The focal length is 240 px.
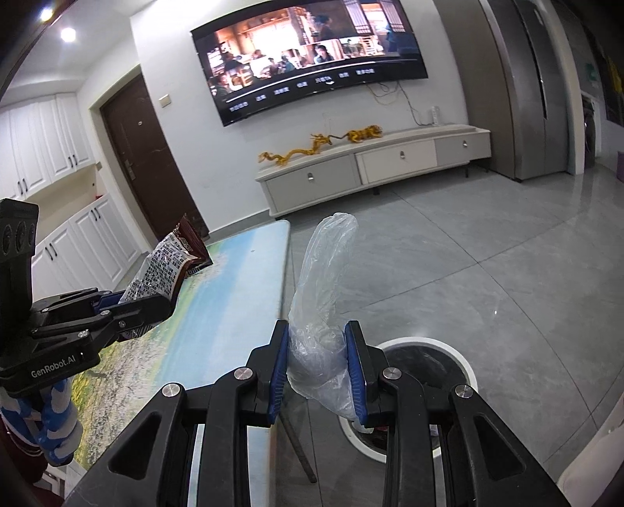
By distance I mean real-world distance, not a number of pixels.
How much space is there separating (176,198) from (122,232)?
74.9 cm

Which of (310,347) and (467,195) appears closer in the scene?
(310,347)

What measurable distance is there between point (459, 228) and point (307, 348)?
49.22 inches

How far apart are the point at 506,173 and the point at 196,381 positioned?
216.7 cm

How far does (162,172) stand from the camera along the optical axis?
204.8 cm

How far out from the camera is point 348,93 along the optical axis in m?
1.387

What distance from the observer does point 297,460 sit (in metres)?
0.485

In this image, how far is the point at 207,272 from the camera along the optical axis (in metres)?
0.472

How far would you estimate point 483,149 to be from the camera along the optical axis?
1402mm

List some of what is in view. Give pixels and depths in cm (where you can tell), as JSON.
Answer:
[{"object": "wrapper", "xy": [168, 265], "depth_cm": 14.1}, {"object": "crumpled clear plastic bag", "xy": [324, 296]}]

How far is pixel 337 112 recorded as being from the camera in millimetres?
1457

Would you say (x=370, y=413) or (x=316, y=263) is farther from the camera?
(x=316, y=263)

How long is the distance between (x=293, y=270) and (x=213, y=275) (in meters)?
0.772

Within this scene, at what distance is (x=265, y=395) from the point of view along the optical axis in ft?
0.232

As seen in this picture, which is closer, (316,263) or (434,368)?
(316,263)

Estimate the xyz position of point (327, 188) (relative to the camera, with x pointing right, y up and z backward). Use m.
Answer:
(0.063, 0.499, -1.504)

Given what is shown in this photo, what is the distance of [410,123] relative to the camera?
1541mm

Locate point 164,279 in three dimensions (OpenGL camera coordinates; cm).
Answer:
(-10.4, -0.9, -14.1)
